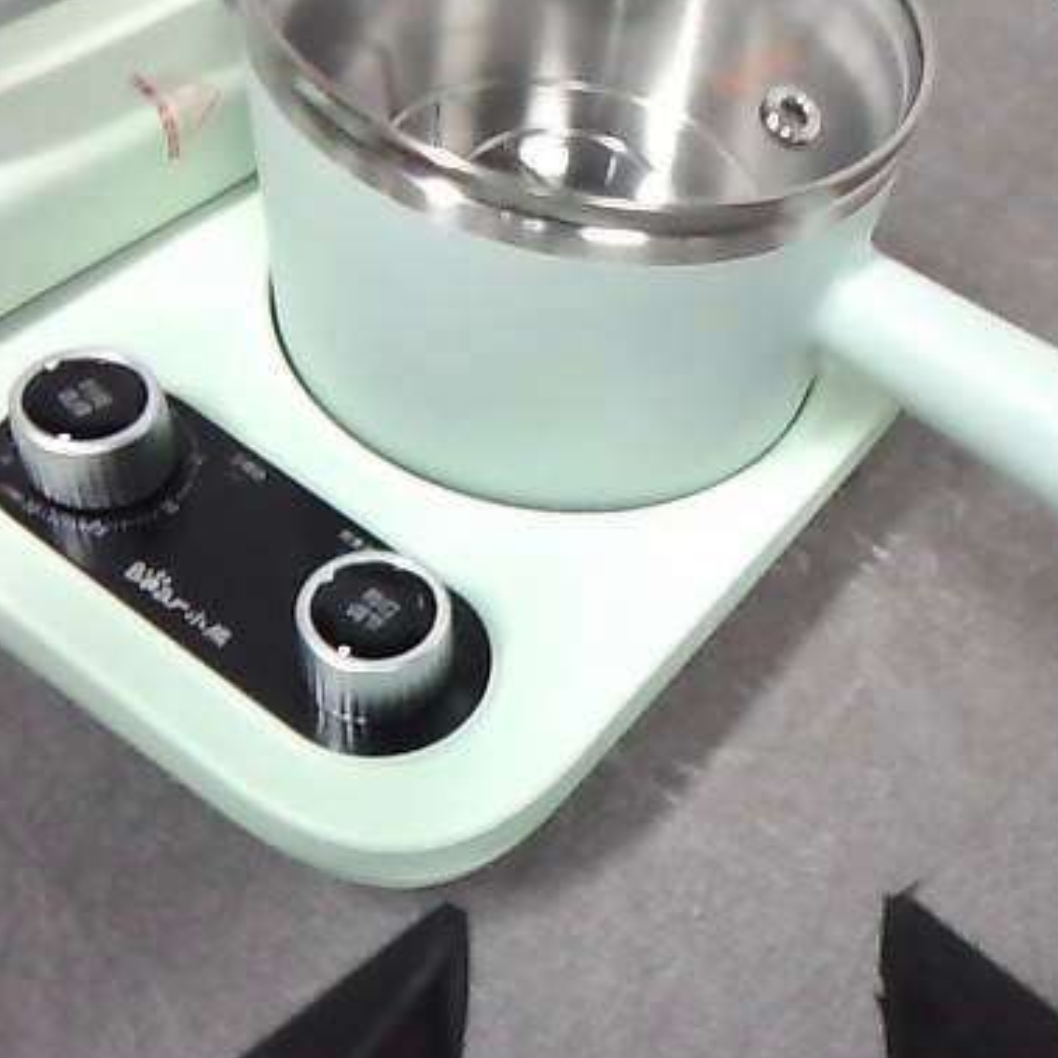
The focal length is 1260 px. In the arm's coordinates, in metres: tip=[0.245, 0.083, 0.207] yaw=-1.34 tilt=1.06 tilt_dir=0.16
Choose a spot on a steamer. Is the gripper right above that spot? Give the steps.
Steamer: at (566, 337)
Spot straight below the gripper: below the picture
Offset right in the picture ≈ -0.016 m
Offset up in the picture ≈ 0.169 m
Picture right, in the arm's axes = (cos(yaw), sin(yaw)) = (cos(-1.34), sin(-1.34)) = (0.229, -0.973)
Picture up, in the arm's axes = (-sin(yaw), cos(yaw)) = (0.973, 0.229)
Move = offset right * picture right + offset up * picture up = -0.016 * (0.229, -0.973) + 0.169 * (0.973, 0.229) = (0.161, 0.054) m
Target = tip + move = (0.245, 0.083) + (0.161, 0.054) = (0.406, 0.137) m
Length of the move = sqrt(0.161^2 + 0.054^2) = 0.170 m
Lined up (within 0.02 m)? 0.170 >= 0.02, so no
